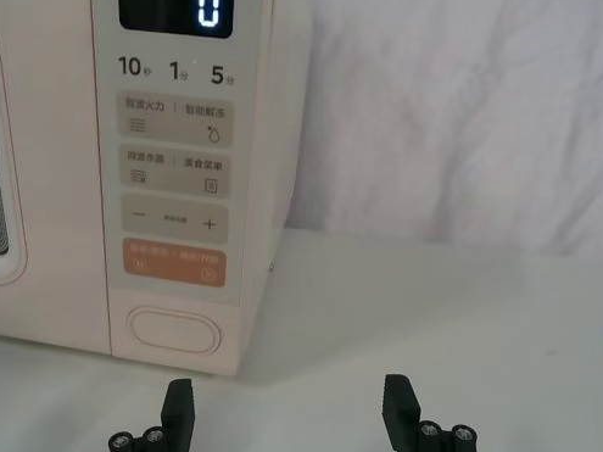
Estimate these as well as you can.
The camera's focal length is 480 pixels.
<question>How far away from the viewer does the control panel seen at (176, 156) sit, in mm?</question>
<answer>approx. 234 mm</answer>
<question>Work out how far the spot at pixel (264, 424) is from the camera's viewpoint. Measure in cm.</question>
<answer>approx. 27.6 cm</answer>
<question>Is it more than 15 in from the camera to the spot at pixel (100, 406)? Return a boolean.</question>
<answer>false</answer>
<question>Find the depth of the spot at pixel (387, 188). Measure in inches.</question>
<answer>approx. 23.1 in</answer>
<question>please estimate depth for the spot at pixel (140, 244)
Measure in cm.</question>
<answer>approx. 25.5 cm</answer>
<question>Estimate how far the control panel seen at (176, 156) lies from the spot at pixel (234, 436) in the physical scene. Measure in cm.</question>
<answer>approx. 15.8 cm</answer>
